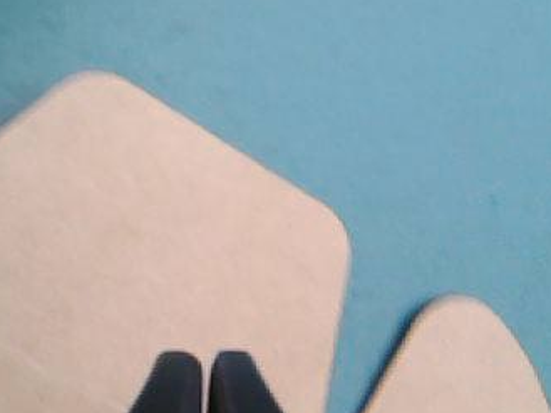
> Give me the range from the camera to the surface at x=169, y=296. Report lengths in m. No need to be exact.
0.29 m
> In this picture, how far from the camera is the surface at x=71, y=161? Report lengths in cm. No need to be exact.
28 cm
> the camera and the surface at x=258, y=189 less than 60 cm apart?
yes
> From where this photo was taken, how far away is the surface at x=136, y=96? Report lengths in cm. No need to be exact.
29 cm
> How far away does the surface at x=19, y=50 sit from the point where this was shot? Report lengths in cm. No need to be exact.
28 cm
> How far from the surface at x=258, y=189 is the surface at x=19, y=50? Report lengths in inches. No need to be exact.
4 in
